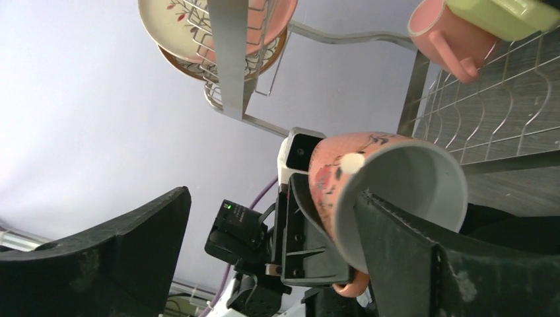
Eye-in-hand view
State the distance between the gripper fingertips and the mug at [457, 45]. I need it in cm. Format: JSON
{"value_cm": 36.9}
